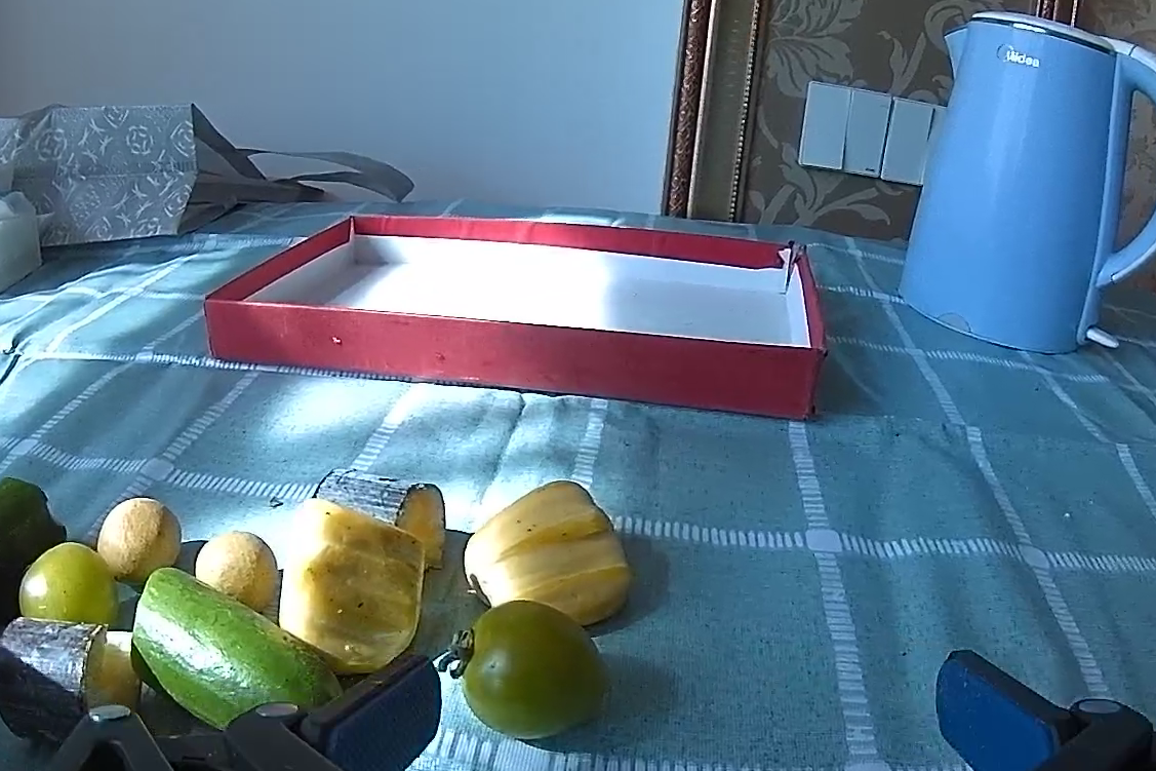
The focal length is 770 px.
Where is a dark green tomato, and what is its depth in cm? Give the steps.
Pixel: (534, 666)
Edges: (487, 609), (567, 731)
Apparent size = √((567 - 487)² + (731 - 609)²) = 146 px
Physical size ≈ 3.6 cm
Depth = focal length × physical size / apparent size = 770 × 3.6 / 146 = 19.0 cm
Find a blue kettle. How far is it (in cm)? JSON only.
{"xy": [1036, 193], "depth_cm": 45.4}
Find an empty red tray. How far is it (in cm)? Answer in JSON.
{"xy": [534, 348], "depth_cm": 33.6}
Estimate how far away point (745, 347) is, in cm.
33.3
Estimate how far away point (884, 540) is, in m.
0.283
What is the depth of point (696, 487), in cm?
30.0
